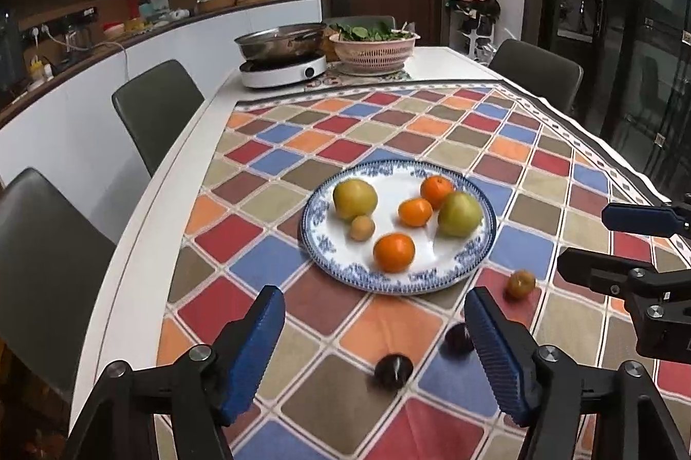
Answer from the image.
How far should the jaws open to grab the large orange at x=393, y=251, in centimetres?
approx. 3.8cm
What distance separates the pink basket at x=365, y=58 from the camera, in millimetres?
approx. 747mm
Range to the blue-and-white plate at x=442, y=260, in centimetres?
approx. 30.6cm
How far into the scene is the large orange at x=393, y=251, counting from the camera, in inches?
approx. 11.2in
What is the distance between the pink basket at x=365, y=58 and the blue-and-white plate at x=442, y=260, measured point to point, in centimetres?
approx. 62.8cm
